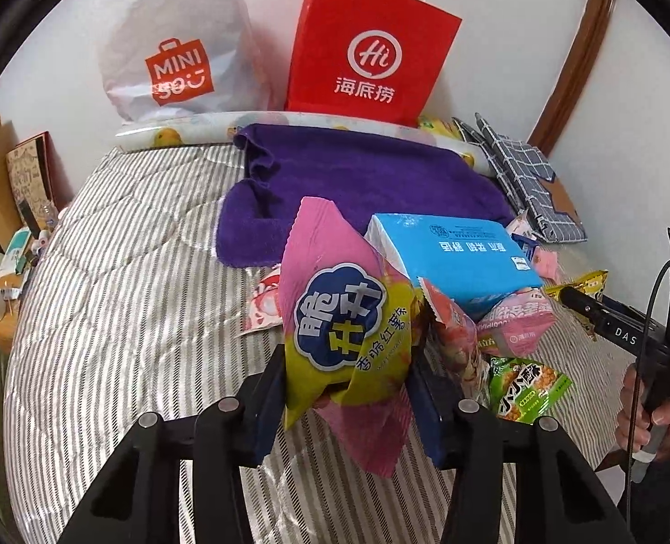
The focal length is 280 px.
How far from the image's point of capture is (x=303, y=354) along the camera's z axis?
97 mm

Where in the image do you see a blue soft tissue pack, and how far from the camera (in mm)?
[457,258], 192 mm

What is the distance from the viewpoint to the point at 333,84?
363mm

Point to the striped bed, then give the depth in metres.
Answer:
(130, 317), 0.169 metres

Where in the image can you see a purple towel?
[366,185]

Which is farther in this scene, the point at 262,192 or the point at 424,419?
the point at 262,192

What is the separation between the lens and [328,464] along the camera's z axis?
0.138 m

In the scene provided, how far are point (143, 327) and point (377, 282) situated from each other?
176mm

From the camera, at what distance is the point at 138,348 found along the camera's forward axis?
157mm

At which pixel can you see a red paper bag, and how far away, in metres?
[371, 49], 0.320 metres

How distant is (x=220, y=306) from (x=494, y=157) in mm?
535

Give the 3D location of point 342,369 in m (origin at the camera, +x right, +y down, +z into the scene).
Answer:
(0.002, 0.034, 0.094)

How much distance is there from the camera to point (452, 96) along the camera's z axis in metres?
0.509

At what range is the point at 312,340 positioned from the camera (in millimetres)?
96

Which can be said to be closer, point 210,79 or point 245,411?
point 245,411

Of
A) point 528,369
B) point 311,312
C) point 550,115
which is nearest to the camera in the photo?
point 311,312

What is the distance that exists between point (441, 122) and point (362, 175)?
1.010 feet

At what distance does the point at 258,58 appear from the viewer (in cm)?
31.5

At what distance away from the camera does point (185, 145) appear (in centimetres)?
33.1

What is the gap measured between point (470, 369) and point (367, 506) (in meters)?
0.107

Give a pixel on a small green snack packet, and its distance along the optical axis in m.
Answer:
[527,387], 0.151 m

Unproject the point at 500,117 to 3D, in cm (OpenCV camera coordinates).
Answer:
(43.1, -41.5, 56.1)
